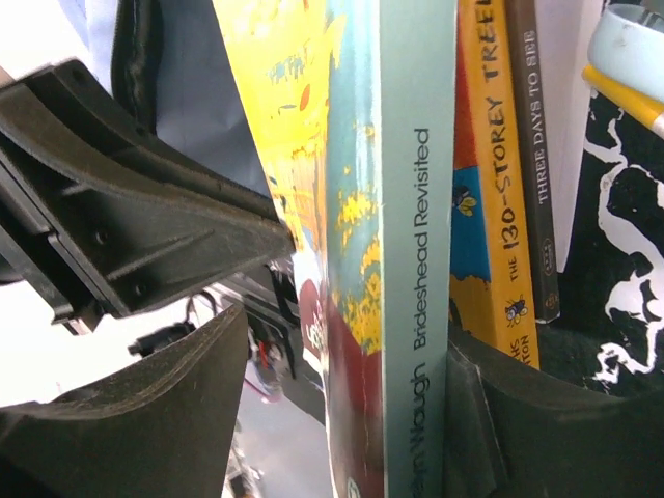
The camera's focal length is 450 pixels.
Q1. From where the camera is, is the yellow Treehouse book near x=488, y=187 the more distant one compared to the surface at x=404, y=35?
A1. Yes.

